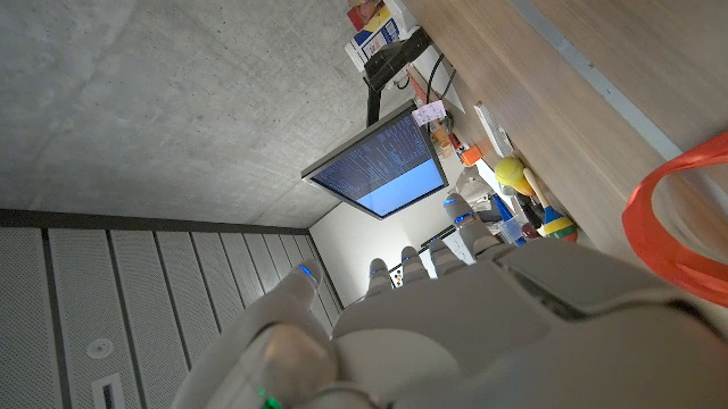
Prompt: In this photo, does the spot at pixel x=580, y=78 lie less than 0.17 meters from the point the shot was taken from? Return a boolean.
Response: False

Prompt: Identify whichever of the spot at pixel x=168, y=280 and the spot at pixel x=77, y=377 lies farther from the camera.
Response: The spot at pixel x=168, y=280

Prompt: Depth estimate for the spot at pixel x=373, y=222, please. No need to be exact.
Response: 2.4 meters

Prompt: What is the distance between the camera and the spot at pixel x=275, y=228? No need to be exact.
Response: 2.2 meters

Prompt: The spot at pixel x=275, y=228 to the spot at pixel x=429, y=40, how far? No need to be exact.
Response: 1.9 meters

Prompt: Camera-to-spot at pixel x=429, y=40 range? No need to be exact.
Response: 0.6 meters

